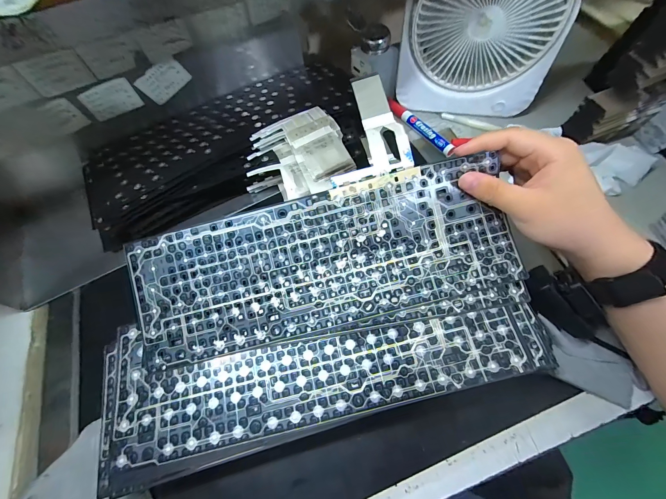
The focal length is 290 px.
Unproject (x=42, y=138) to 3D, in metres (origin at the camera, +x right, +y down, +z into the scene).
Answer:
(-0.393, -0.150, 0.396)

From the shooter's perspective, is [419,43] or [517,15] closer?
[517,15]

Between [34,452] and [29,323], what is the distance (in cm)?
14.4

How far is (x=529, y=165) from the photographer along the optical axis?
24.2cm

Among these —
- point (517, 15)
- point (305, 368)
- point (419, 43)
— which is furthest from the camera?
point (419, 43)

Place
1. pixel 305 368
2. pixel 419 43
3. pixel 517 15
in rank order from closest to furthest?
pixel 305 368, pixel 517 15, pixel 419 43

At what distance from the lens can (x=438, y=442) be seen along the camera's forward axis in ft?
0.852

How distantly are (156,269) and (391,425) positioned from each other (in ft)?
0.848

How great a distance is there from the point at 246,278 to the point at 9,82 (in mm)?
331

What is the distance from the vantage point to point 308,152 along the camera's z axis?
1.141ft

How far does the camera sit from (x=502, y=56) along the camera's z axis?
0.377 meters

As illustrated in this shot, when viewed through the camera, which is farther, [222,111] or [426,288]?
[222,111]

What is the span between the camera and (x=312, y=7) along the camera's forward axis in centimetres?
48.3

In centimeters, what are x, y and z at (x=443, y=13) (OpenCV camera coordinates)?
(13.1, -28.0, 34.8)

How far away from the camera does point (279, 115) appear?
379mm

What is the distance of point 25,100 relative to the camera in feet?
1.085

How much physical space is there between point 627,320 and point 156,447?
40.0cm

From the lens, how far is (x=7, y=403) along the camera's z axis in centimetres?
30.5

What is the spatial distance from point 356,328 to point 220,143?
11.34 inches

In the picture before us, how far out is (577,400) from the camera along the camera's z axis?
0.891 ft

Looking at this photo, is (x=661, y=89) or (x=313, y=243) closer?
(x=313, y=243)

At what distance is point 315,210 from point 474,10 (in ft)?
1.013

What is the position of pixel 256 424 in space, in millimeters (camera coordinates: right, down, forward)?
(-62, 142, 238)
